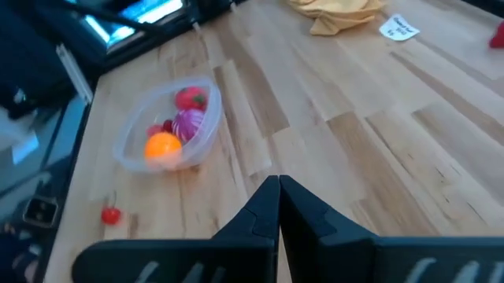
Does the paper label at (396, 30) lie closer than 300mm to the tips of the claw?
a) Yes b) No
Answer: b
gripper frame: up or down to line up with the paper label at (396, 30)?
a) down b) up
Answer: b
